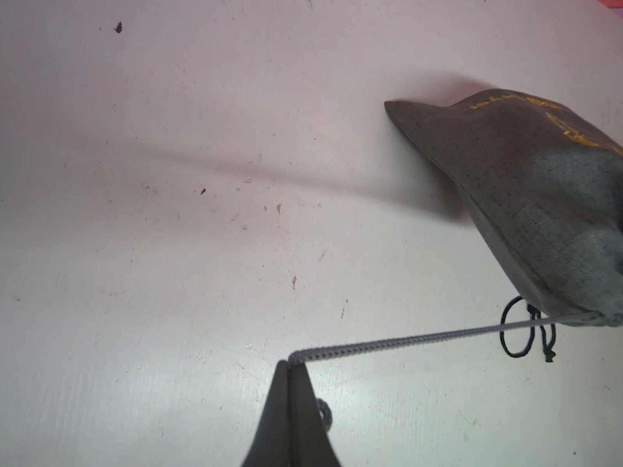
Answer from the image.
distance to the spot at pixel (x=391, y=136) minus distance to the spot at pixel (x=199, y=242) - 8 cm
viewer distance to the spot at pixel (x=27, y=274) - 16 cm
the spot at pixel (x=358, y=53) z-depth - 27 cm
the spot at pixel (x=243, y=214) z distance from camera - 22 cm
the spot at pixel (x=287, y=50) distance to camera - 24 cm
